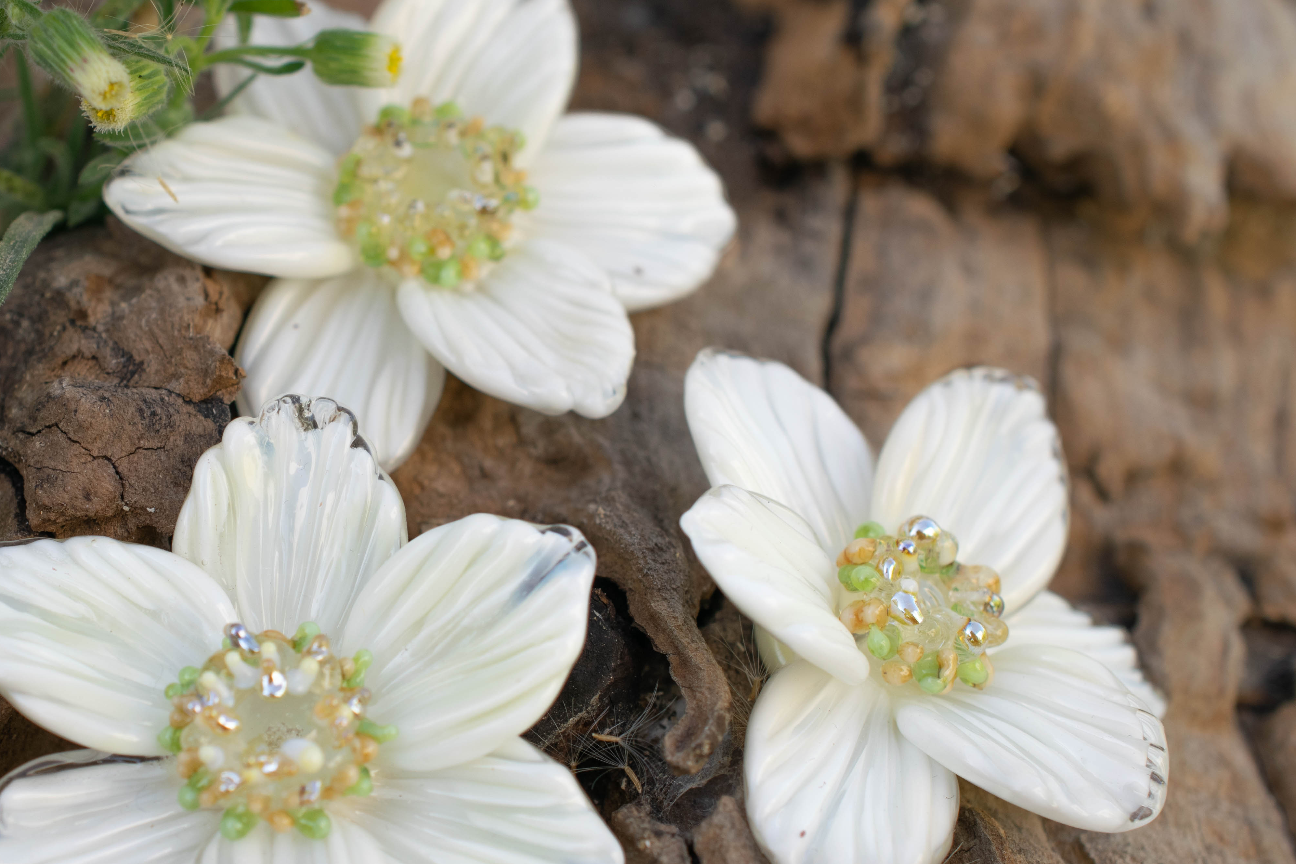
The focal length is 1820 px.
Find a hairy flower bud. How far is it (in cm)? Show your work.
Location: (94, 70)
Edges: (23, 15), (146, 111)
Apparent size = √((146 - 23)² + (111 - 15)²) = 156 px
Physical size ≈ 1.0 cm
Distance from the camera = focal length × physical size / apparent size = 1820 × 1.0 / 156 = 11.7 cm
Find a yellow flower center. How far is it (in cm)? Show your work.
Location: (273, 730)
Edges: (179, 762), (370, 698)
Apparent size = √((370 - 179)² + (762 - 698)²) = 201 px
Physical size ≈ 1.3 cm
Distance from the camera = focal length × physical size / apparent size = 1820 × 1.3 / 201 = 11.8 cm
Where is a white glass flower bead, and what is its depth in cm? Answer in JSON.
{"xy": [283, 736], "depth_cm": 11.7}
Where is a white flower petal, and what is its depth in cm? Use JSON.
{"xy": [89, 632], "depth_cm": 11.8}
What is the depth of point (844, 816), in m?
0.12
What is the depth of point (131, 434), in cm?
12.9
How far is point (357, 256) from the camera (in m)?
0.14
